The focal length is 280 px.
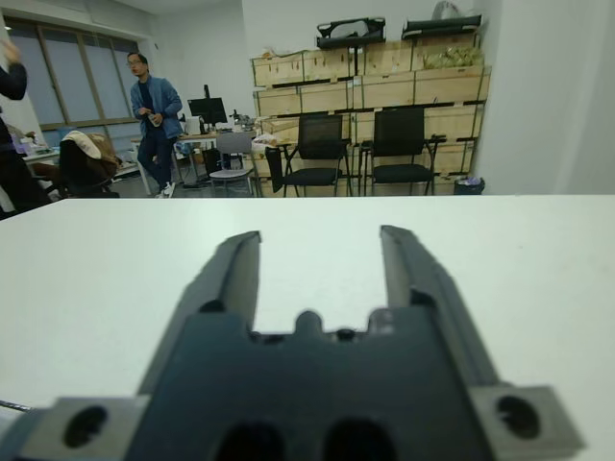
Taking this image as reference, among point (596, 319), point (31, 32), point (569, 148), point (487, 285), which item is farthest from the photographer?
point (31, 32)

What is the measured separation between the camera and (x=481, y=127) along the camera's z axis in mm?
2352

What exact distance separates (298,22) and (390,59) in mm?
998

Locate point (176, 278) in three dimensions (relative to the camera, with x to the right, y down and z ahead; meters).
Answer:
(-0.173, 0.039, 0.350)

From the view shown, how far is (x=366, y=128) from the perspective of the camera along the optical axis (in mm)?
2783

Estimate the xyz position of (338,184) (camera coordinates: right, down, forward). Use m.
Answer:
(0.209, -0.603, 2.784)

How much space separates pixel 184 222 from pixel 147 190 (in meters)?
3.38

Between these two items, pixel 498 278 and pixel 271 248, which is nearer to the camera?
pixel 498 278

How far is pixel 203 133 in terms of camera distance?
3.46m

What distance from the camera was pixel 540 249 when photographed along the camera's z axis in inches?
13.80

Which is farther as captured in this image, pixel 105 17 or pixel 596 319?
pixel 105 17

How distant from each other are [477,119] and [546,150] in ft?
2.90

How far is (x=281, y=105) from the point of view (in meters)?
3.07

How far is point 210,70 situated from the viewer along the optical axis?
386.0 cm

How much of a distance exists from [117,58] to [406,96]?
428.9 centimetres

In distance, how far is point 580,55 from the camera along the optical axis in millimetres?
1384

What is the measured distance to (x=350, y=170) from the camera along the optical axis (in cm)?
276.2

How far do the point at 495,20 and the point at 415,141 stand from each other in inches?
38.61

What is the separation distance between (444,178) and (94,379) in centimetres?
292.6

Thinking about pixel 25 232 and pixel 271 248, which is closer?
pixel 271 248

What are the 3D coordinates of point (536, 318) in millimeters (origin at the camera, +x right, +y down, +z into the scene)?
(189, 62, 244)

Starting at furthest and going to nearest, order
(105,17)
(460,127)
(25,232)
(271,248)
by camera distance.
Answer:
(105,17), (460,127), (25,232), (271,248)

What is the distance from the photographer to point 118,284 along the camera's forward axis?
1.131 feet
